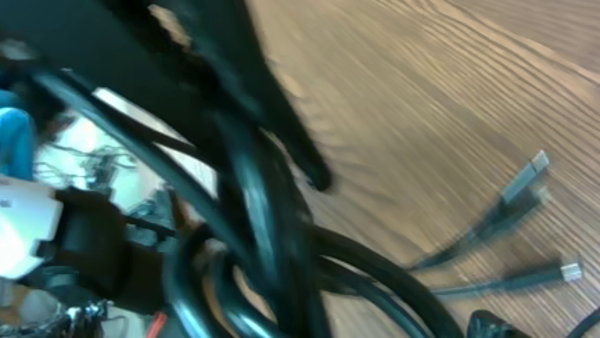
By what amount is the surface at <139, 283> deeper than the surface at <56, 33>?
a. 12.4 inches b. 22.6 inches
-> a
By what amount is the surface at <99, 207> deeper than the surface at <99, 43>?
a. 21.4 inches b. 11.2 inches c. 3.1 inches d. 5.9 inches
-> b
depth of the surface at <561, 183>
a. 11.8 inches b. 25.7 inches
-> a
Quick check: how far is the surface at <561, 183> from the surface at <434, 218>?
a. 3.4 inches b. 6.5 inches
-> a
Determine the distance from the surface at <99, 207> to the surface at <139, 283>.
a. 1.5 inches b. 3.1 inches c. 0.7 inches
-> b
